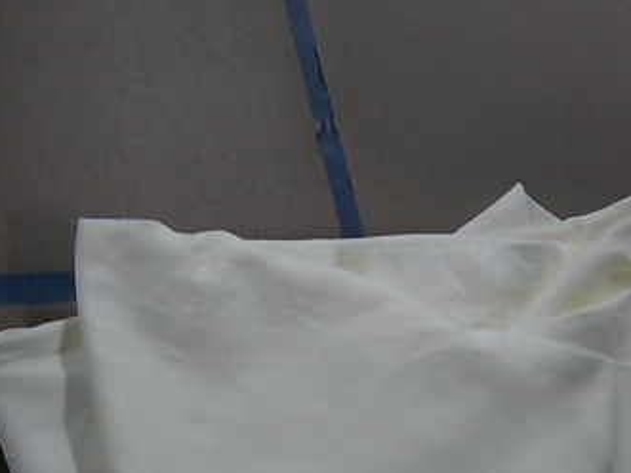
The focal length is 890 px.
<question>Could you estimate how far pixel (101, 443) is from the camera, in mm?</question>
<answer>I'd say 254 mm.</answer>
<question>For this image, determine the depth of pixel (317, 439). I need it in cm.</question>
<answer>It's about 27.5 cm away.</answer>
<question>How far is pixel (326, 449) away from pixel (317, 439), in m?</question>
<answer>Roughly 0.004 m.</answer>
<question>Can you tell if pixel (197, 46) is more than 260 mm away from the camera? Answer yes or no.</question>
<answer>yes</answer>
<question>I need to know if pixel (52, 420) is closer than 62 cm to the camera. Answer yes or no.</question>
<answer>yes</answer>
